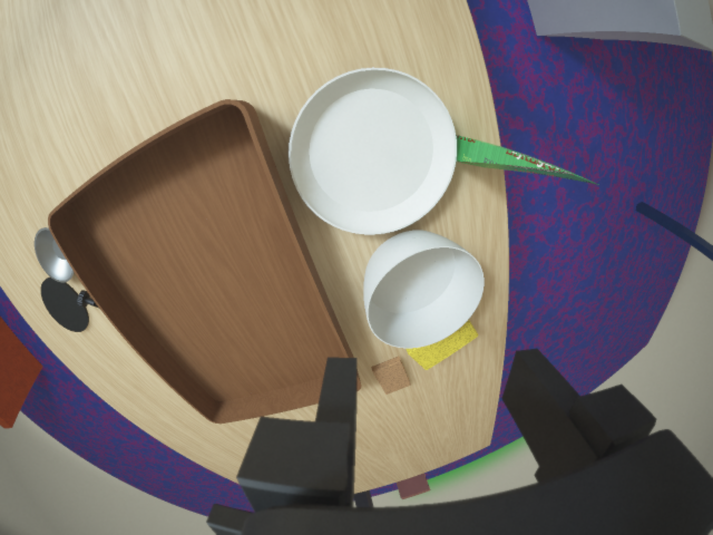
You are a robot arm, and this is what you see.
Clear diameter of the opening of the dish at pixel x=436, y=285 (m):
0.139
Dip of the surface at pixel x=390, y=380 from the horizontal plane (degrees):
0
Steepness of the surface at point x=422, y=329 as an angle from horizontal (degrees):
82
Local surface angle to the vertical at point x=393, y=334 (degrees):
6
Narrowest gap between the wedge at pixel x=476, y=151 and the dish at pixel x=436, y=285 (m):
0.084
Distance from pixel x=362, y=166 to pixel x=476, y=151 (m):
0.113
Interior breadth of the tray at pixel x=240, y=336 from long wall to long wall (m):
0.256
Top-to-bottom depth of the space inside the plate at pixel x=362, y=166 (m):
0.017
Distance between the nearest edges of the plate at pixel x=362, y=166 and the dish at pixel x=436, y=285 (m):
0.012
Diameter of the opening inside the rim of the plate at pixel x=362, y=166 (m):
0.163
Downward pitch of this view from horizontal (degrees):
57
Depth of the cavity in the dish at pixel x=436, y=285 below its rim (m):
0.056
